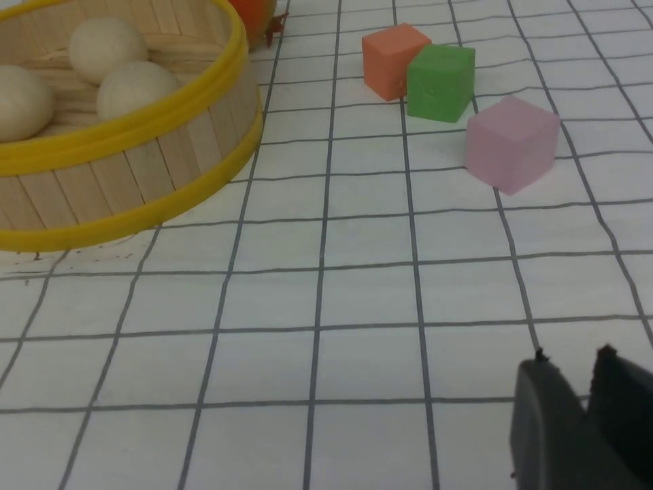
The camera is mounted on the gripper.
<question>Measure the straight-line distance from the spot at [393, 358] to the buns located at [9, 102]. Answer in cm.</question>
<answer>27.8 centimetres</answer>
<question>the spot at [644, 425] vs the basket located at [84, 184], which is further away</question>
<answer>The basket located at [84, 184]</answer>
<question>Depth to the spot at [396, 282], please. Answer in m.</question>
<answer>0.298 metres</answer>
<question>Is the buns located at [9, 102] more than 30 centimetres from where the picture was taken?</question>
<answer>Yes</answer>
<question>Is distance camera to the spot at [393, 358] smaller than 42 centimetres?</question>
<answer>Yes</answer>
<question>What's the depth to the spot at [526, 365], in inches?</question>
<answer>4.2 inches</answer>
